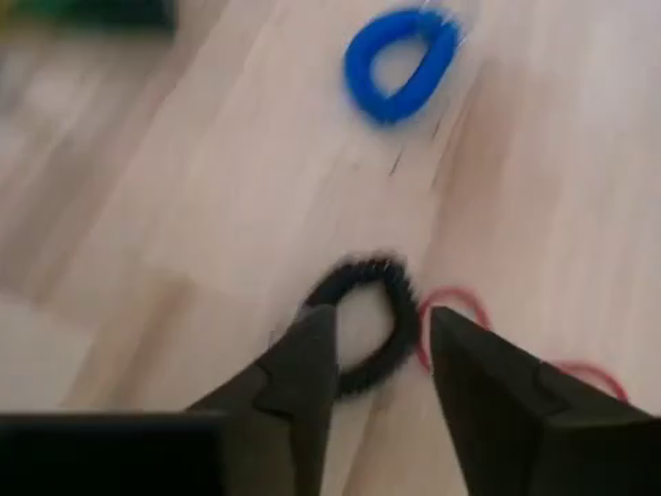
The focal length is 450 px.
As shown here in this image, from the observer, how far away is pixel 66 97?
0.171 metres

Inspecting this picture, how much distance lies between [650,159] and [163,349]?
20.7cm

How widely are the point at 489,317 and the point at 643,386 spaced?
6.1cm

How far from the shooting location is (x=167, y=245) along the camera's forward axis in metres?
0.157

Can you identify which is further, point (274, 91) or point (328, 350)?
point (274, 91)

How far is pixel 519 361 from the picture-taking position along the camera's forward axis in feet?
0.240

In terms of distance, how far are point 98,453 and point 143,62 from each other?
17.7 centimetres

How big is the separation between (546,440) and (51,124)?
18.6 cm

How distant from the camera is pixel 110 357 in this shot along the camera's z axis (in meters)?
0.145

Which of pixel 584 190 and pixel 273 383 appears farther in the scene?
pixel 584 190

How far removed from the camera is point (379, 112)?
17.4cm

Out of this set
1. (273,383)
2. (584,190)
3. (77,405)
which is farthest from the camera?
(584,190)

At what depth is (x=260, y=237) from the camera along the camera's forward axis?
16.1 centimetres

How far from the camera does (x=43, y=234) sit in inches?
6.12

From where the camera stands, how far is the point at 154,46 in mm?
181

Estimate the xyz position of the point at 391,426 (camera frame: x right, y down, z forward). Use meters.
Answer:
(0.020, 0.059, 0.146)

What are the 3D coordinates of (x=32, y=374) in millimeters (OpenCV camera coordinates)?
(-94, 40, 142)

